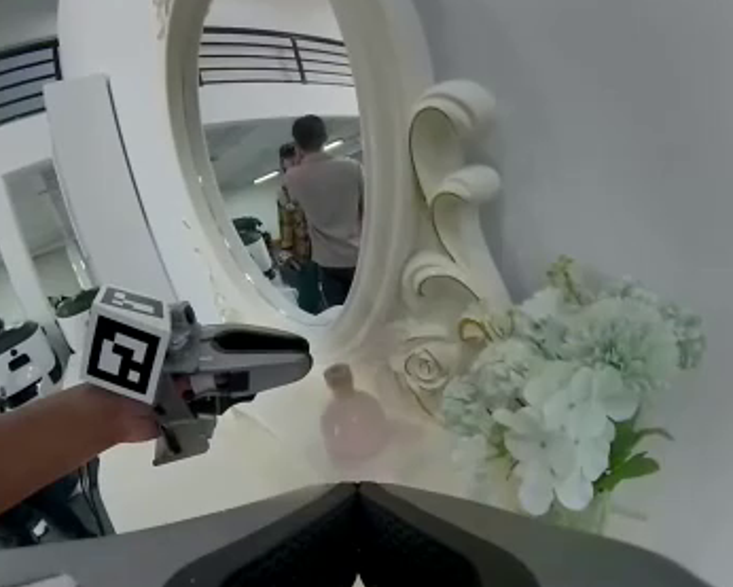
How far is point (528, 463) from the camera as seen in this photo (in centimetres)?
13.2

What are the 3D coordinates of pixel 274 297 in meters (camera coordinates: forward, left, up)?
(0.577, 0.170, -0.007)

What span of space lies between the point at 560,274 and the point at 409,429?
0.240m

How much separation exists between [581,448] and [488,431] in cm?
6.1

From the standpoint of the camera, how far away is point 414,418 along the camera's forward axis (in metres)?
0.357

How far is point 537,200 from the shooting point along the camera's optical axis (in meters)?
0.232

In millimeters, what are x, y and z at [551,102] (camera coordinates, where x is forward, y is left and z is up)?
(197, -133, 139)

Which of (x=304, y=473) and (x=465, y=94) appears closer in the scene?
(x=465, y=94)

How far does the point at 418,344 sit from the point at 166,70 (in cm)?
61.6

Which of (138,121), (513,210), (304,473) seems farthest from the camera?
(138,121)

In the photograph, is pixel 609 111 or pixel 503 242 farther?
pixel 503 242

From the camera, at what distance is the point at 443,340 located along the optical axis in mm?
298

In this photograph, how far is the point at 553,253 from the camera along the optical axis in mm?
238

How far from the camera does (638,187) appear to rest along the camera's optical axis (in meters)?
0.180

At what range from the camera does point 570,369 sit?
0.135 m

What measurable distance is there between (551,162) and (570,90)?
5.4 centimetres

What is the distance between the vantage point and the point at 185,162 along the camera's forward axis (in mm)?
544
